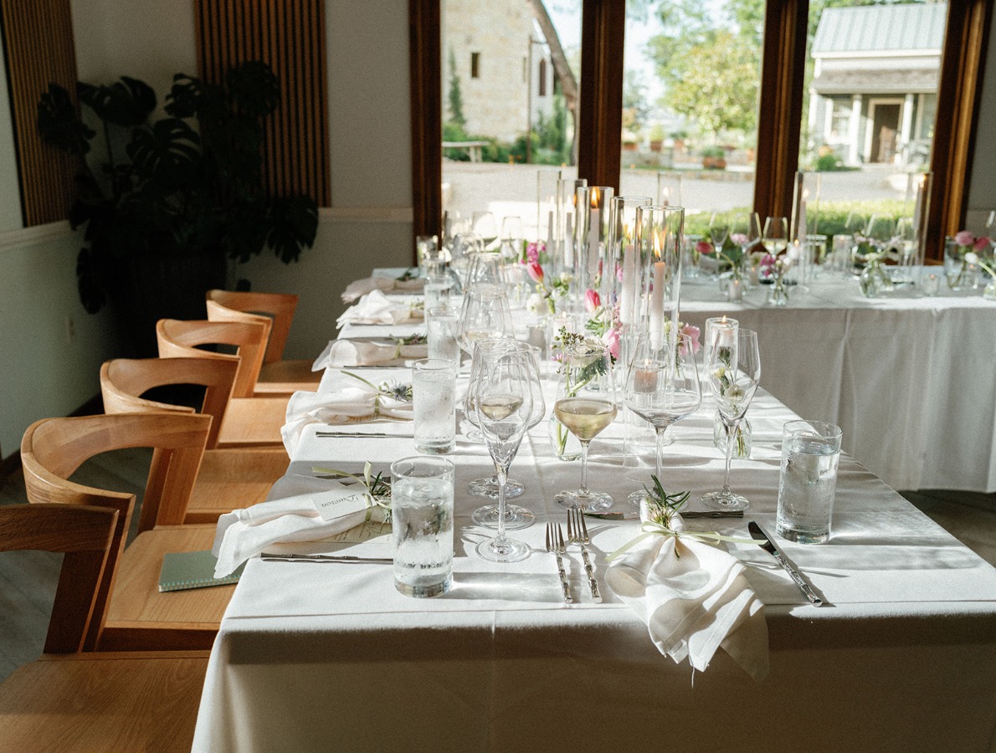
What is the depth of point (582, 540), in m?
1.318
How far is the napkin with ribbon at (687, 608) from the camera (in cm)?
108.5
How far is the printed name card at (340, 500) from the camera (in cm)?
136.4
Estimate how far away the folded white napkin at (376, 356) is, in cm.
247.7
